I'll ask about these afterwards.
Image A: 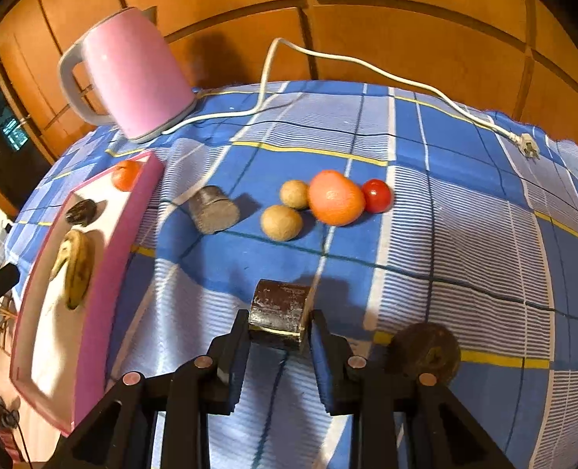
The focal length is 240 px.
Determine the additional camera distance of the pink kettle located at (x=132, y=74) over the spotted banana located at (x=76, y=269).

I'd say 7.9 centimetres.

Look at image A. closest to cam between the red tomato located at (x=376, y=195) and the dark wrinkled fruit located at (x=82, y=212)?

Closer: the red tomato

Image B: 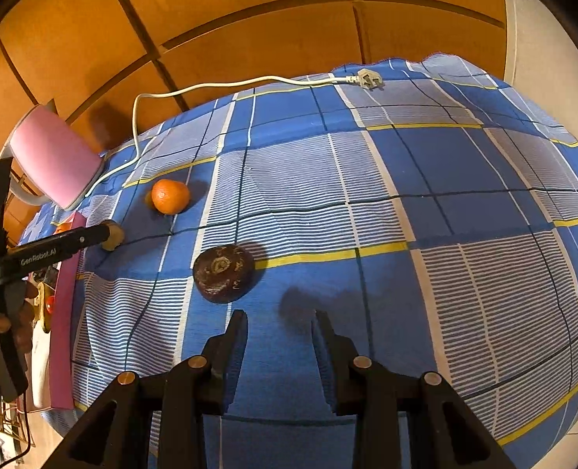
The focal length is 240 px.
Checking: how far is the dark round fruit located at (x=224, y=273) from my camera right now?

That's 15.2 centimetres.

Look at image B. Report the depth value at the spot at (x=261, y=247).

Roughly 18.2 centimetres.

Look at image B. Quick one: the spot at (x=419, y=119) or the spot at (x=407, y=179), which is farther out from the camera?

The spot at (x=419, y=119).

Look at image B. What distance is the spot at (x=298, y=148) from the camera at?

It's roughly 24.6 centimetres from the lens.

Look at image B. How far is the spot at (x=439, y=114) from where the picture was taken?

It's 23.7 centimetres away.

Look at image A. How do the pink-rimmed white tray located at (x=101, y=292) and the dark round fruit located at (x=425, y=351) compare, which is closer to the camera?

The dark round fruit.

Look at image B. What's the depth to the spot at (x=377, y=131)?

Roughly 23.7 centimetres from the viewpoint.

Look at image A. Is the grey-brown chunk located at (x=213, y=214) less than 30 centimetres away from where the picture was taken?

yes

